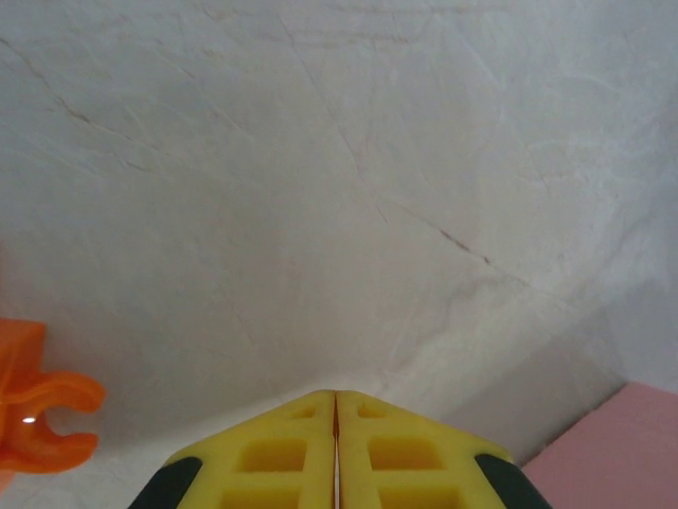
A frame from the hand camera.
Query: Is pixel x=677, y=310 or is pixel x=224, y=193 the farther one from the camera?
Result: Pixel x=677, y=310
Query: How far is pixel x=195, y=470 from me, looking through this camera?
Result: Approx. 6.0 cm
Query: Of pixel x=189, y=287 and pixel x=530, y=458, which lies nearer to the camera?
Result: Pixel x=189, y=287
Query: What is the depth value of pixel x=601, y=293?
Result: Approx. 12.5 cm
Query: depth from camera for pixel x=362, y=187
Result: Approx. 10.2 cm
